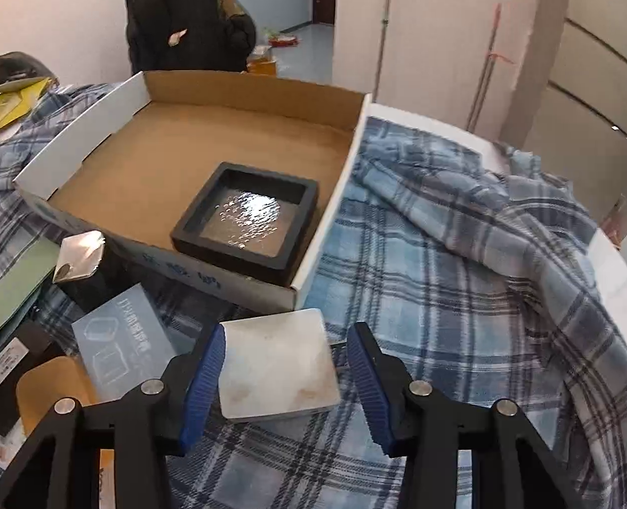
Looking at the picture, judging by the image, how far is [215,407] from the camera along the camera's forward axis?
0.412 ft

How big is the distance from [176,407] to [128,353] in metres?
0.07

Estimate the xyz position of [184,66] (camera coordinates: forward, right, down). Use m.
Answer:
(1.125, -0.567, -0.863)

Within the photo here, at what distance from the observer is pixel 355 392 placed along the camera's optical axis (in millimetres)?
136

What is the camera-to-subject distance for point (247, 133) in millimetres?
243

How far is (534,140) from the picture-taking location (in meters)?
0.85

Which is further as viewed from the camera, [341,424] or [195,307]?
[195,307]

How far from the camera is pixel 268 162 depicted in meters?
0.22

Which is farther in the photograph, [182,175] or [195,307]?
[182,175]

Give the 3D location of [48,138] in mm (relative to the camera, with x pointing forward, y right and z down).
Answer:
(232, -293, -132)

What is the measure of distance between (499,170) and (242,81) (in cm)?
25.8

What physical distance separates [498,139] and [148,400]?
5.428ft

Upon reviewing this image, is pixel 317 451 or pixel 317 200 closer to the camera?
pixel 317 451

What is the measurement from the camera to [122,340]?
11.9cm

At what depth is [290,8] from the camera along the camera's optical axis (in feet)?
9.13

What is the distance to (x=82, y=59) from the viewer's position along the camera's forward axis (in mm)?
1105

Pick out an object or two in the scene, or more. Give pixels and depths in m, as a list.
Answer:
- matt brown cardboard box (164, 150): 0.228 m
- dull white slab (278, 373): 0.119 m

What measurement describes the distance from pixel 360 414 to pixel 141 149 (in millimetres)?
259
